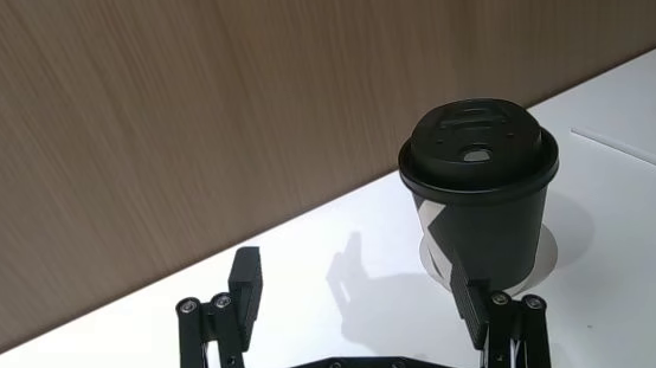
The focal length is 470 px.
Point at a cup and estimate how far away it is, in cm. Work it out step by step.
Position in the image: (478, 162)
Endpoints: (410, 189), (545, 198)
Span in pixels = sqrt((545 - 410)^2 + (198 - 189)^2) = 135 px
True span: about 7.1 cm
Depth = focal length * true span / span in pixels = 470 * 7.1 / 135 = 24.7 cm
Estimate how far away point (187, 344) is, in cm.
12.5
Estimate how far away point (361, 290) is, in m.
0.325
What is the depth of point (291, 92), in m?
0.369
